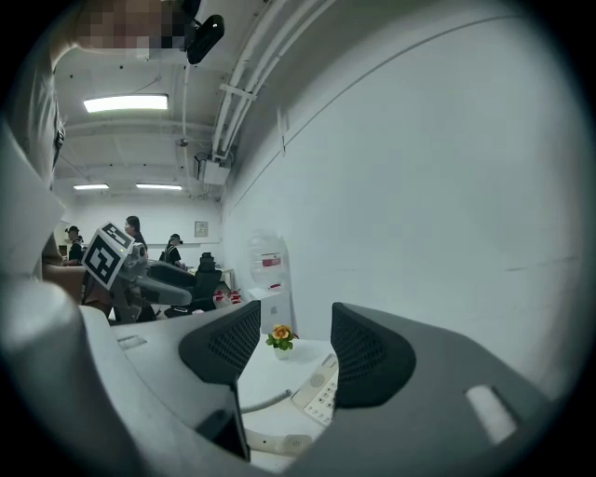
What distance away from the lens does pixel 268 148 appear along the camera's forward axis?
4.805ft

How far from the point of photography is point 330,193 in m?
0.771

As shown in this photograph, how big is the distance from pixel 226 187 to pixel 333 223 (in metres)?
3.806

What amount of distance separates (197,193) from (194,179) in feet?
3.109

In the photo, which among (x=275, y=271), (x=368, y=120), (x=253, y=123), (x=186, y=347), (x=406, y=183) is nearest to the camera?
(x=186, y=347)

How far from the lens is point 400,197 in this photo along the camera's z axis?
46.4cm

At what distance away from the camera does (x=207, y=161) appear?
2.203 m

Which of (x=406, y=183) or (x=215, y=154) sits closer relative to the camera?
(x=406, y=183)

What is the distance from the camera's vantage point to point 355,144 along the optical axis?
612mm

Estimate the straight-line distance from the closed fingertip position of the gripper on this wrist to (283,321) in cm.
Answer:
115.6

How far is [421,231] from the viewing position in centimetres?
40.8

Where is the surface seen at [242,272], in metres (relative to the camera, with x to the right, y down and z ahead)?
(-0.946, 0.677, 2.399)

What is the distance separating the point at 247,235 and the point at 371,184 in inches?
73.25

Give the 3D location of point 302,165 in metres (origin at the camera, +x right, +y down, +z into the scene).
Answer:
(0.051, -0.510, 0.971)

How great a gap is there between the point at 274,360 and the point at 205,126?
3.135m

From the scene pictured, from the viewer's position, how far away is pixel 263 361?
1.410 ft

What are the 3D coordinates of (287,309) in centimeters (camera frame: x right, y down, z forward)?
(-6.6, 61.9, 108.1)

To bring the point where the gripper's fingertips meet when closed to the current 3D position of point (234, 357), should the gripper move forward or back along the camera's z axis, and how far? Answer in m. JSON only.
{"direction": "back", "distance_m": 0.045}

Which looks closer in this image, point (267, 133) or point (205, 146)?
point (267, 133)

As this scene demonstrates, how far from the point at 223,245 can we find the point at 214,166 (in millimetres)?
2523

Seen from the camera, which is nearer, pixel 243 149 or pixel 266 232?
pixel 266 232

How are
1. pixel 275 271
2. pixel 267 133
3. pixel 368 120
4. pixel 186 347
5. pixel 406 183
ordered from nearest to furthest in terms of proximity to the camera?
pixel 186 347 → pixel 406 183 → pixel 368 120 → pixel 275 271 → pixel 267 133

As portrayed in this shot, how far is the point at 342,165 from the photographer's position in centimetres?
69.1

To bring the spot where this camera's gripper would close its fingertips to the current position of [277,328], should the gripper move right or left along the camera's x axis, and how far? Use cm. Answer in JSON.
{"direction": "left", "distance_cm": 6.2}

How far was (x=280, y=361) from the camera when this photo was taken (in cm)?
43.1

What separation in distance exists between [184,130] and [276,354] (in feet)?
9.600

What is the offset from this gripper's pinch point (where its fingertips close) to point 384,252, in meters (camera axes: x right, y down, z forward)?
(0.379, 0.019, 0.424)
